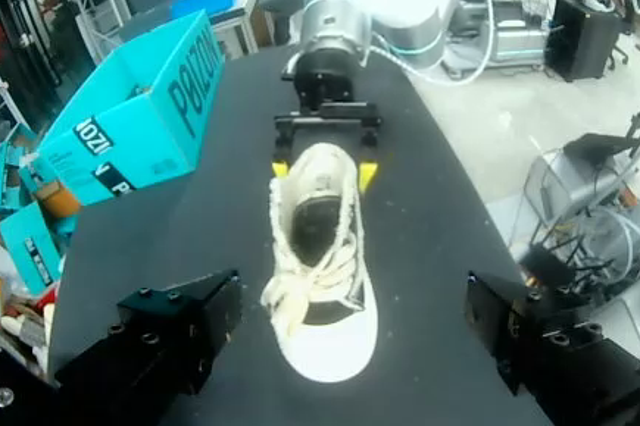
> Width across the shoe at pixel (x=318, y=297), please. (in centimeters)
7.6 centimetres
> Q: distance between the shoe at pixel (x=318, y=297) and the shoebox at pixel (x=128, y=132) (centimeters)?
36.2 centimetres
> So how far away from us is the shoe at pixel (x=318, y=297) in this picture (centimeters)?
23.5 centimetres
